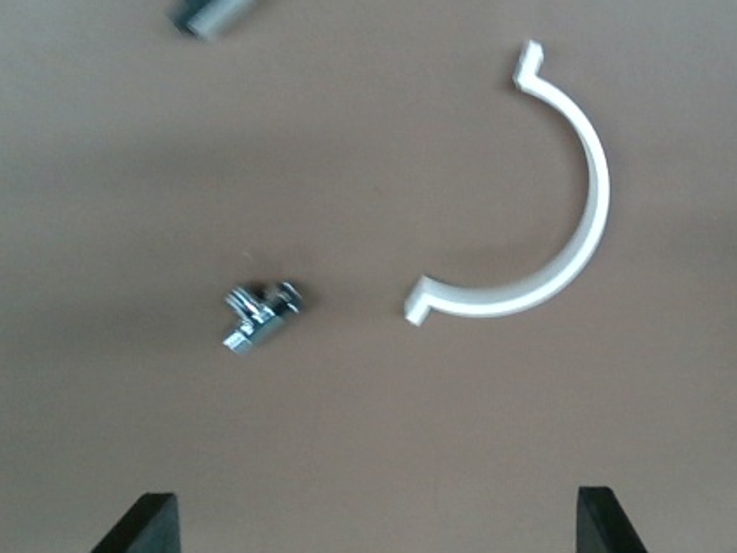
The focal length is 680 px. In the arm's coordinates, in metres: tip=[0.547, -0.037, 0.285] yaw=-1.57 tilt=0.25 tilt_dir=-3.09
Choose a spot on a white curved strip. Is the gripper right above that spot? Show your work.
White curved strip: at (509, 299)
Where the gripper would land: (399, 193)
Error right in the image: about 0.071 m
Error up in the image: about -0.070 m
Image right, in the arm's axes = (cos(yaw), sin(yaw)) = (cos(-1.57), sin(-1.57)) = (0.001, -1.000)
Image up, in the arm's axes = (-sin(yaw), cos(yaw)) = (1.000, 0.001)
Move = error right * image right + error up * image up = 0.071 * (0.001, -1.000) + (-0.070) * (1.000, 0.001) = (-0.070, -0.071) m
New position = tip + move = (0.547, -0.037) + (-0.070, -0.071) = (0.477, -0.108) m
Length of the move = sqrt((-0.070)^2 + (-0.071)^2) = 0.100 m
Lined up (within 0.02 m)? 0.100 >= 0.02, so no
